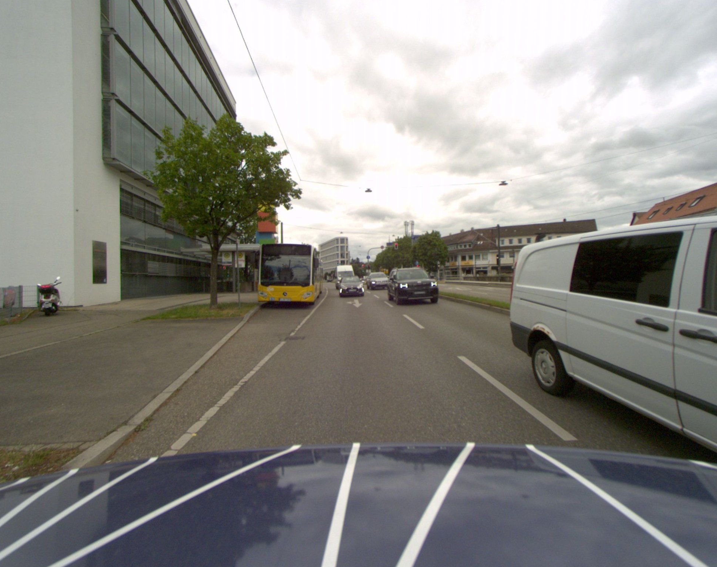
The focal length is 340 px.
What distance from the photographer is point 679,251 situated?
2683 mm

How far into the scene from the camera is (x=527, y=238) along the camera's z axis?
2842 inches

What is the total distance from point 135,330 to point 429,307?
11.3m

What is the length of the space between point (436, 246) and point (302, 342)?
69860mm

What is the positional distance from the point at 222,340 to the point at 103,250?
12.1 m

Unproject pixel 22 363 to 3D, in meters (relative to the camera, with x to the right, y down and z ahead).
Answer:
(-6.29, 1.49, 6.35)

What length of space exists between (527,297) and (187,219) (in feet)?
37.1

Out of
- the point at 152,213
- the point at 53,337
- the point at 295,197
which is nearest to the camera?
the point at 53,337

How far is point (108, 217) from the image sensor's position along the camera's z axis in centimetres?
1665

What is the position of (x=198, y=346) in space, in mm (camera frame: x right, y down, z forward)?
(-3722, 1446, 7866)

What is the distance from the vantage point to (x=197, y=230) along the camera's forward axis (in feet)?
42.9

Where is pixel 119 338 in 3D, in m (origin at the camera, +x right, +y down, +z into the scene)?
(-6.12, 1.40, 8.66)

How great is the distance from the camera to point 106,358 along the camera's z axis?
6735 millimetres

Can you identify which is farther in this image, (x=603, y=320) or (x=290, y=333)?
(x=290, y=333)

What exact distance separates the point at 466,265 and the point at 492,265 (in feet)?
19.4

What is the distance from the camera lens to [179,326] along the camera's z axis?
10626 mm

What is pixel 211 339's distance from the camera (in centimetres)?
869

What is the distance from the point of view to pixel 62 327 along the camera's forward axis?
10.2 metres

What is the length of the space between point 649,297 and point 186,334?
9.68 metres

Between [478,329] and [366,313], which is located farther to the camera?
[366,313]

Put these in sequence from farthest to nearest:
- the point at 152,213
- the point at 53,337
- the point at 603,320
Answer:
the point at 152,213 > the point at 53,337 > the point at 603,320

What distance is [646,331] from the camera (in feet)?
8.74
